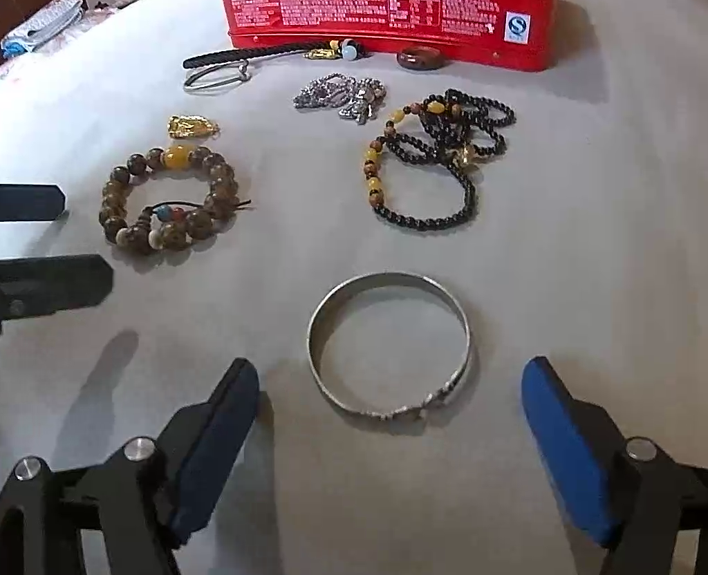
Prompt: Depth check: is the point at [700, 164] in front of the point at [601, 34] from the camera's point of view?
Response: yes

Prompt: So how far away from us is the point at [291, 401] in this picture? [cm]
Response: 12.1 centimetres

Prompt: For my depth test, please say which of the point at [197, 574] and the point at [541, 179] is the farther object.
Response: the point at [541, 179]

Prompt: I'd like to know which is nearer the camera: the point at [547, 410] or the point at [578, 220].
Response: the point at [547, 410]

